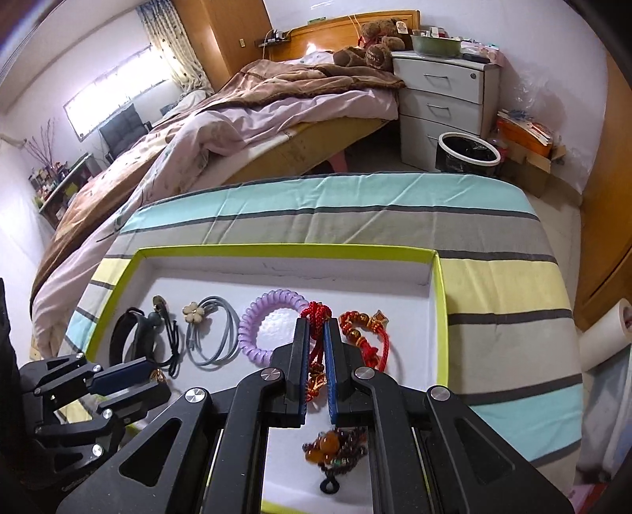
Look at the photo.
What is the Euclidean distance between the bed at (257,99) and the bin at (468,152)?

Around 81.4 cm

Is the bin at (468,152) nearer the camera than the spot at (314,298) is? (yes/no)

No

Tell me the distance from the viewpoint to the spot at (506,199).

Around 17.8 cm

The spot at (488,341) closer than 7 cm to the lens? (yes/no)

No

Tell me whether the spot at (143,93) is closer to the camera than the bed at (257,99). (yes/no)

No

